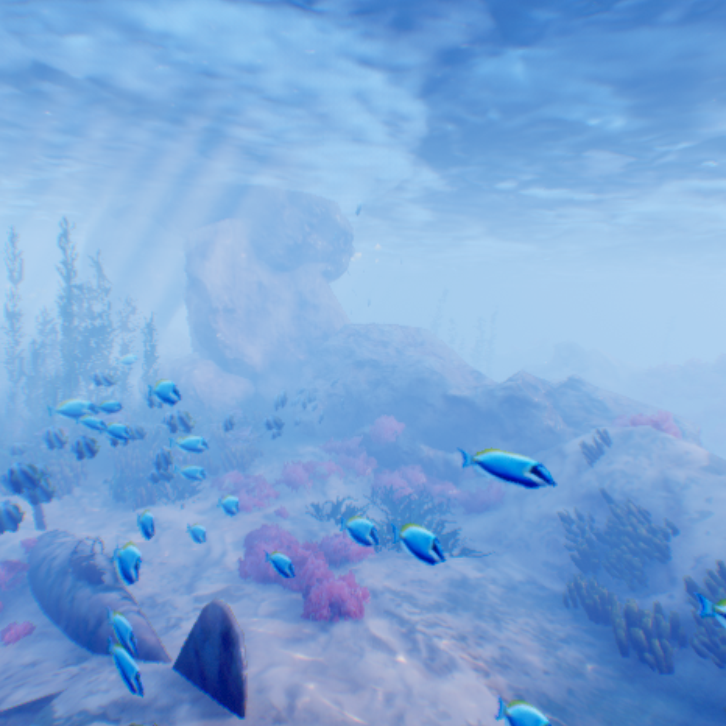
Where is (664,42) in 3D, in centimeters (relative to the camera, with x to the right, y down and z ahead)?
(694, -738, 1156)

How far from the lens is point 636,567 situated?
423 inches

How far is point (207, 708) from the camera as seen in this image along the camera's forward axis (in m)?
5.06

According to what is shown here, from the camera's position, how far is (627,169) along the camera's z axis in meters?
21.0

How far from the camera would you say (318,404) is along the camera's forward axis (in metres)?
21.9

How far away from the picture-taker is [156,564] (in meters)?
11.8

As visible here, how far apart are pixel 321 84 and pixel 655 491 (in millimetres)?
14271

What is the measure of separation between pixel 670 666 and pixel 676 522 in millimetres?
4290

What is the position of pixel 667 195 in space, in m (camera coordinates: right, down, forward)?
(15.07, -8.30, 24.90)

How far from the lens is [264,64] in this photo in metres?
13.5

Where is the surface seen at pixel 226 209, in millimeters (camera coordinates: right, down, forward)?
(-7732, -8670, 28043)

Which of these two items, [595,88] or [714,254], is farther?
[714,254]

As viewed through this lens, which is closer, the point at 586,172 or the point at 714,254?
the point at 586,172

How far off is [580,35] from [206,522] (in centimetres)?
1555

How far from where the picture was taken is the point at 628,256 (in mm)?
47375

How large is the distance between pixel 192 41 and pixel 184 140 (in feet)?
27.8

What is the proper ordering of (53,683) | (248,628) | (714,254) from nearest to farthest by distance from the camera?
(53,683) < (248,628) < (714,254)

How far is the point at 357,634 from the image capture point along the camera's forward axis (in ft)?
25.4

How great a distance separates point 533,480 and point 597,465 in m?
11.4

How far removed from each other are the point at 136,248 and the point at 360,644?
35.3 meters

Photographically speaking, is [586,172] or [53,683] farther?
[586,172]

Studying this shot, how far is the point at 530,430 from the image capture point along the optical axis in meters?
18.1

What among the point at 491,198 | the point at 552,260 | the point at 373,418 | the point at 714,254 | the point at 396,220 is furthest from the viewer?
the point at 552,260
